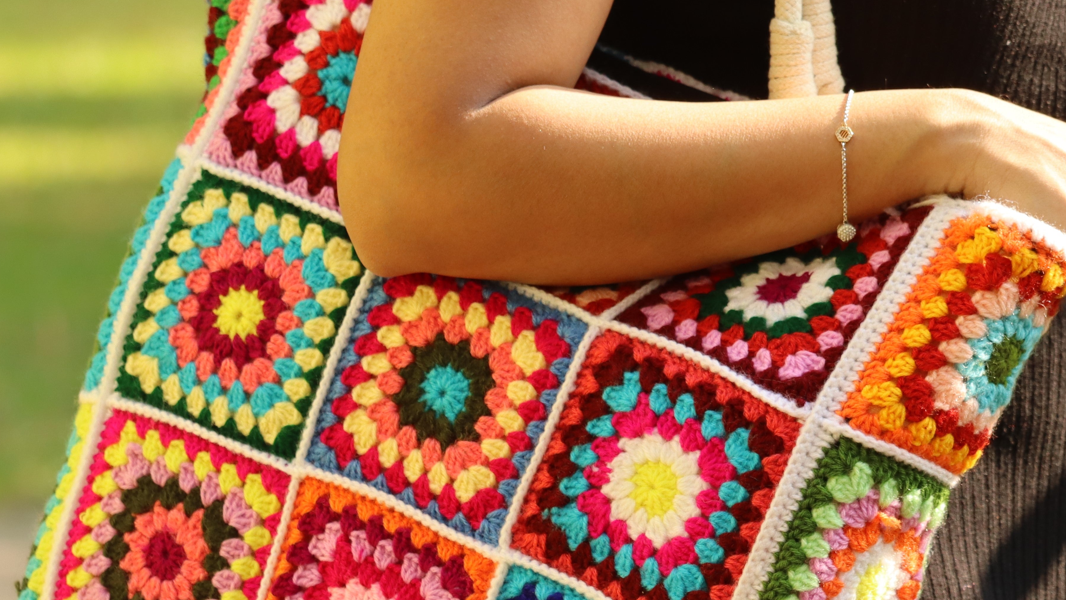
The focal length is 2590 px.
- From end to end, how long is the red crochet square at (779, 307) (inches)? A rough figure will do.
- Approximately 5 inches.
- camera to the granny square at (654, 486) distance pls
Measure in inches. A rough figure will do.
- Approximately 42 inches.
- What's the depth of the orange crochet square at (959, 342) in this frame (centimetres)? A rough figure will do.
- Approximately 105 centimetres.
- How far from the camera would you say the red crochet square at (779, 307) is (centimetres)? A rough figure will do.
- Approximately 107 centimetres.
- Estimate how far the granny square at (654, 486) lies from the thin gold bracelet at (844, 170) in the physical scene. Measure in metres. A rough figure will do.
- Approximately 0.15 metres.
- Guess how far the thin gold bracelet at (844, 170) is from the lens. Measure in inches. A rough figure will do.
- Approximately 42 inches.
